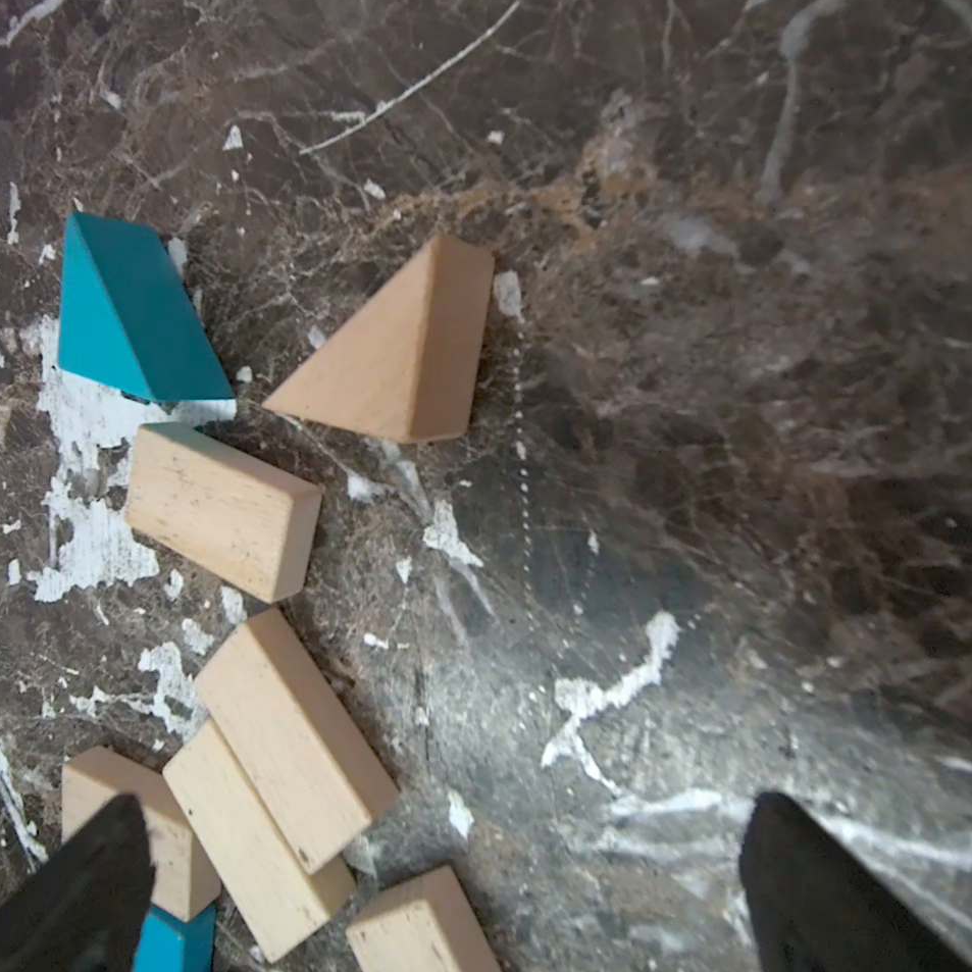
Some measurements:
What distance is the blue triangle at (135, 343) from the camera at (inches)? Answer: 7.1 inches.
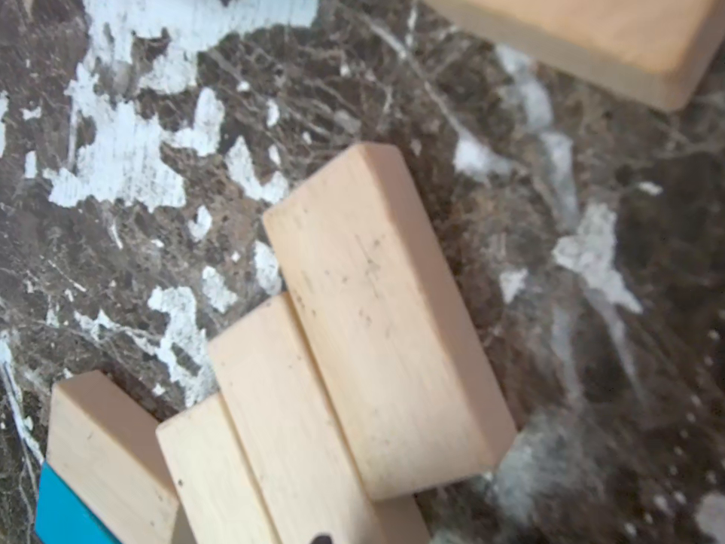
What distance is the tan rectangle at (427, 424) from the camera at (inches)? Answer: 3.6 inches.
